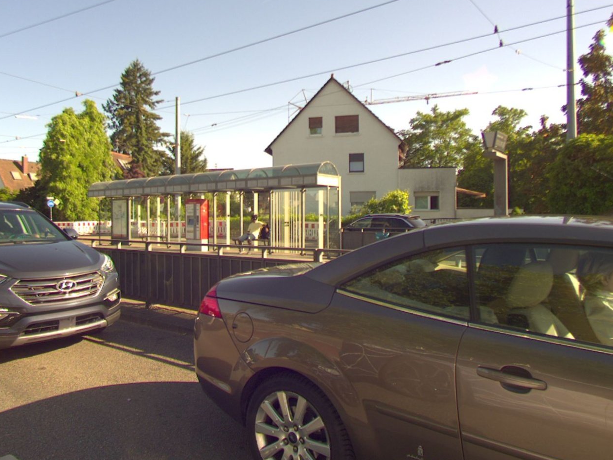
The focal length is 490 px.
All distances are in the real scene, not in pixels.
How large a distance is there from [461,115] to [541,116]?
1165 inches

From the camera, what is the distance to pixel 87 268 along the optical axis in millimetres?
4977

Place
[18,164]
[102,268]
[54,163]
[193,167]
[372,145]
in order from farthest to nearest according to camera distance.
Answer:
[18,164]
[193,167]
[54,163]
[372,145]
[102,268]

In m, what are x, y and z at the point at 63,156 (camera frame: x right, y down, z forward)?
(-22.32, -6.51, 42.21)

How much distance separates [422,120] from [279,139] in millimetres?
26975

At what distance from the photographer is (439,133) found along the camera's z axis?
55662 mm

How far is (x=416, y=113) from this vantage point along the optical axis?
5881 cm

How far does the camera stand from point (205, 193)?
60.8 ft

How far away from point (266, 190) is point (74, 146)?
108 ft

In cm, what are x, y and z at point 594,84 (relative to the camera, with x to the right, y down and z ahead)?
(1358, -678, 2521)

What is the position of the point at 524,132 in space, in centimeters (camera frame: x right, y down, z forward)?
(1797, -798, 4346)

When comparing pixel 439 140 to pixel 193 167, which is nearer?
pixel 439 140

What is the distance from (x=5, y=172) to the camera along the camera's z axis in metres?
65.9

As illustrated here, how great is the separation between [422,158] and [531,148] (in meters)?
15.4

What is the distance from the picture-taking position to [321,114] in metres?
36.7

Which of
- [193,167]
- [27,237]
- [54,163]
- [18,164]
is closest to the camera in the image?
[27,237]

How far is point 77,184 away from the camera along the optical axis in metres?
43.3

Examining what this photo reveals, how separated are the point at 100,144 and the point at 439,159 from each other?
3588cm

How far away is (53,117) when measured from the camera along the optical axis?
42.8 metres

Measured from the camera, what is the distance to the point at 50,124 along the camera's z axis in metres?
42.2

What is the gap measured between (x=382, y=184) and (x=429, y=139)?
2218cm

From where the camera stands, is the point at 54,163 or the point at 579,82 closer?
the point at 579,82

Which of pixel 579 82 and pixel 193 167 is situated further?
pixel 193 167
